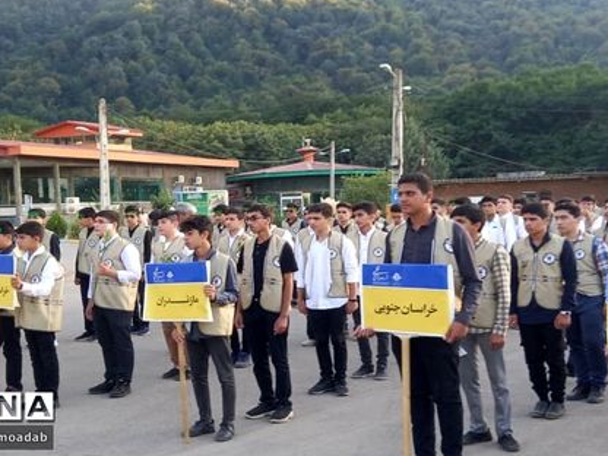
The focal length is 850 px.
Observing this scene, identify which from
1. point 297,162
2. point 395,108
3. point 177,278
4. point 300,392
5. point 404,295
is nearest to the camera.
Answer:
point 404,295

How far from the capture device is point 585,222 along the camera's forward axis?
11.9 m

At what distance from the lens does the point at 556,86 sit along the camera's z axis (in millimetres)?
68705

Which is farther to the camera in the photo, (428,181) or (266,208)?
(266,208)

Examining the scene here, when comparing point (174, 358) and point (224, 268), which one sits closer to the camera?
point (224, 268)

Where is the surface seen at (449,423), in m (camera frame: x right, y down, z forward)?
(0.98, 1.32, 5.73)

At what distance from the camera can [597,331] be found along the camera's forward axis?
8.16 meters

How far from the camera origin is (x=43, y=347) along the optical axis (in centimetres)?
823

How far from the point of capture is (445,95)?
77.4m

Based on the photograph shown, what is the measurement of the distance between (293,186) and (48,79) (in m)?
33.0

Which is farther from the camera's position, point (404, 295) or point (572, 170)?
point (572, 170)

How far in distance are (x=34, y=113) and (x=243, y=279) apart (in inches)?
2826

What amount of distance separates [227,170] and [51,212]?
736 inches

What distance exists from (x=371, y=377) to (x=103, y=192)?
22.5 meters

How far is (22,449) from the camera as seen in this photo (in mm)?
6810

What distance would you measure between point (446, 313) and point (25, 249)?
15.1 ft

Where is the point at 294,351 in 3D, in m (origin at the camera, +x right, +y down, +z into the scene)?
(-0.13, 1.66, 11.37)

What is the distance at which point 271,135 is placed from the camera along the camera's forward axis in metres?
69.8

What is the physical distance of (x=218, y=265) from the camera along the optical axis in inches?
283

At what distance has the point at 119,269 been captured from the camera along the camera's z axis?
872 centimetres

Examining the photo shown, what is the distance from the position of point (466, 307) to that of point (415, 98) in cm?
7588

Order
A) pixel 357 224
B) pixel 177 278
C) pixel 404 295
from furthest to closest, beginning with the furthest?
pixel 357 224
pixel 177 278
pixel 404 295

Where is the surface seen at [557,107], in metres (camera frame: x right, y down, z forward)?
(20.12, -9.56, 67.98)
